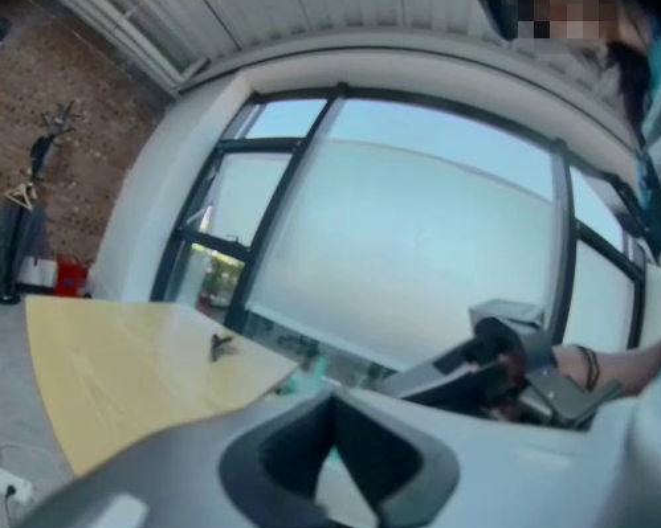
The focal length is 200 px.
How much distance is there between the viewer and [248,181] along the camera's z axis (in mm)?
1571

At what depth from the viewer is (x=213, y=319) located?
1403 mm

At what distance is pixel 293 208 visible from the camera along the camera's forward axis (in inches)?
51.92

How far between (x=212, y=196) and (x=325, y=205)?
45.99 inches

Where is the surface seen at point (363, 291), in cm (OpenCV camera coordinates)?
(18.2, 15.1, 107.7)

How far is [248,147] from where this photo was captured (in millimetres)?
1503

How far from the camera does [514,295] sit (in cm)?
87.3

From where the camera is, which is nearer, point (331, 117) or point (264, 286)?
point (264, 286)

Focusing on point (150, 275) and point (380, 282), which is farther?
point (150, 275)

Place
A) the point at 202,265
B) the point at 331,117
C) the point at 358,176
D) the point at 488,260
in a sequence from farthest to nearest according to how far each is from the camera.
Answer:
1. the point at 202,265
2. the point at 331,117
3. the point at 358,176
4. the point at 488,260

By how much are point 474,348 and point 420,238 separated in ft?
3.350

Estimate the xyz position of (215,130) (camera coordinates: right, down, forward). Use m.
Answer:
(-1.035, -1.255, 1.550)

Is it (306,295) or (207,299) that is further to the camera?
(207,299)

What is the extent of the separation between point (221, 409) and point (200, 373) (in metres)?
0.130

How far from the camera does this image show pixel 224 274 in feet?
4.800

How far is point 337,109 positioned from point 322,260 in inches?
48.65

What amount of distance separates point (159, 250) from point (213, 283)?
0.584 metres

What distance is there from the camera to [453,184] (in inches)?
43.18

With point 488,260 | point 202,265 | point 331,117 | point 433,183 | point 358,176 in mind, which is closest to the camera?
point 488,260

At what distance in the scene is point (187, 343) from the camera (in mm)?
481

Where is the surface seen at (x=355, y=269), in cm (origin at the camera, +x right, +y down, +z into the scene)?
(14.1, 2.8, 111.7)

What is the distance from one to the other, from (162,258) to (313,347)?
149.8cm

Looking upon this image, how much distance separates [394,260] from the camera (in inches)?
42.33
